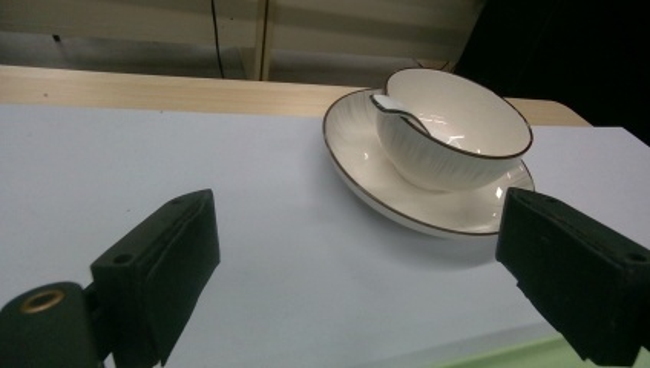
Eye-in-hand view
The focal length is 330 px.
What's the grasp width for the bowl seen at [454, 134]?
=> 113 millimeters
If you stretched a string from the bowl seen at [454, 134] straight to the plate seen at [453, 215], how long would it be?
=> 74 millimeters
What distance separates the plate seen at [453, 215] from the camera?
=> 260 millimeters
